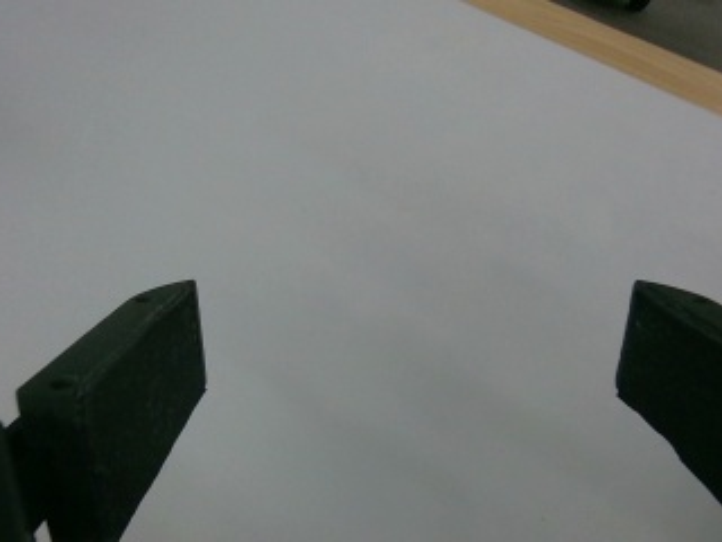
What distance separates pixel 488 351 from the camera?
0.673 ft

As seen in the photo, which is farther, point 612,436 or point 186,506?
point 612,436

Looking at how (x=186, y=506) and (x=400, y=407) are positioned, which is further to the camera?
(x=400, y=407)

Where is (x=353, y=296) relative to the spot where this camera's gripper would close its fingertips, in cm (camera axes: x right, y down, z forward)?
(-1.4, 0.5, 10.1)

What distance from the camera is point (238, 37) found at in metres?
0.303

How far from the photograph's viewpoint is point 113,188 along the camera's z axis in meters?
0.232

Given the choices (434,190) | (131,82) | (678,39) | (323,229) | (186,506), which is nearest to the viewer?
(186,506)

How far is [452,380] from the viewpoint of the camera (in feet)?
0.646

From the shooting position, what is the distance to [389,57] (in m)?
0.307

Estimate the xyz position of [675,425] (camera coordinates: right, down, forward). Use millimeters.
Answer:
(54, 26, 82)

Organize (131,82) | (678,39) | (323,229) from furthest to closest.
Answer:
(678,39) > (131,82) > (323,229)

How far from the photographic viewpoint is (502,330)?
0.692 ft

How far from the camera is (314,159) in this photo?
0.833 feet

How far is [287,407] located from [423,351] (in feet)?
0.194

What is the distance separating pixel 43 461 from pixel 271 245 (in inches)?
6.44

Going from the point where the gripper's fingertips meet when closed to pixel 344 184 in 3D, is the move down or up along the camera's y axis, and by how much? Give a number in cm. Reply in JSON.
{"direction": "up", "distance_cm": 5.0}

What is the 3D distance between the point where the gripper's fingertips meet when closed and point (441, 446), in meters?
0.094

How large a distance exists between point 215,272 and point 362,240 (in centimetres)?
6.7

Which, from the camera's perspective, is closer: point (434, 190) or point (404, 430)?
point (404, 430)

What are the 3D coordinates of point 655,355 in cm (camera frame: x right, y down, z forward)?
(5.2, 1.5, 8.6)

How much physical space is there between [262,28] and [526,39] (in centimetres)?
17.7

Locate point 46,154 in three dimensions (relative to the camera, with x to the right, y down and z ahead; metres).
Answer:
(-0.153, -0.056, 0.239)

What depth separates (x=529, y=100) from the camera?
298 mm

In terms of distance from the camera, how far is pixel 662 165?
27.8cm

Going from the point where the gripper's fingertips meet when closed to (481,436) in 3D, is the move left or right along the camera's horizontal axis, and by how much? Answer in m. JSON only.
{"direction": "right", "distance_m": 0.035}

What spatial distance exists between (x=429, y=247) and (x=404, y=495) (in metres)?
0.109

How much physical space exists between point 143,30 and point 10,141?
10.7 cm
